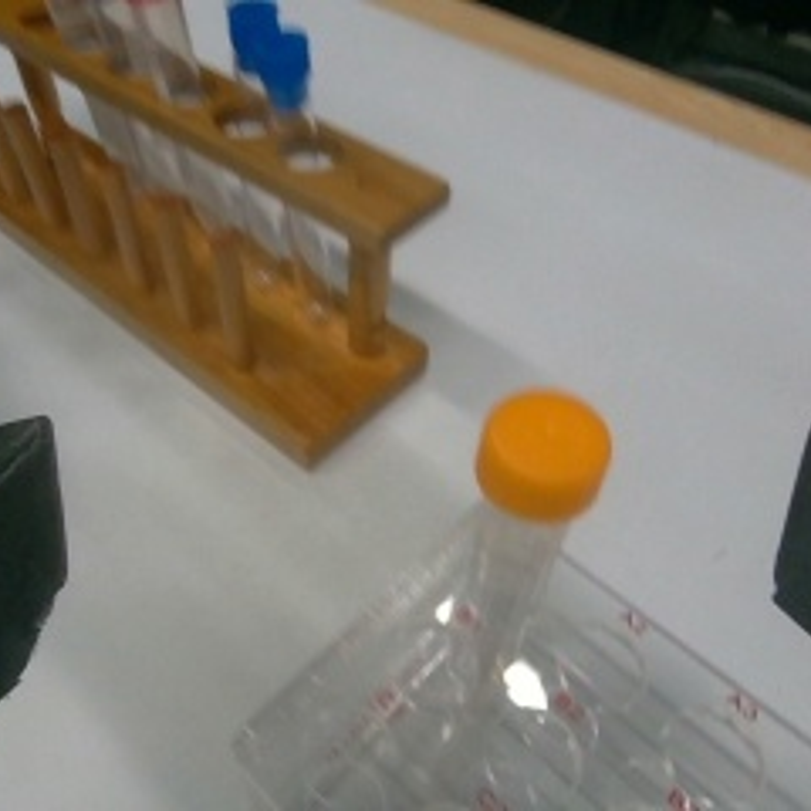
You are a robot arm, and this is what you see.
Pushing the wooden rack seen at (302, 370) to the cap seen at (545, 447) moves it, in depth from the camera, closer
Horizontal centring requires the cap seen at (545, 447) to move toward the left.
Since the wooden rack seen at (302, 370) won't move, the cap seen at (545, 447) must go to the left in the image to meet it.
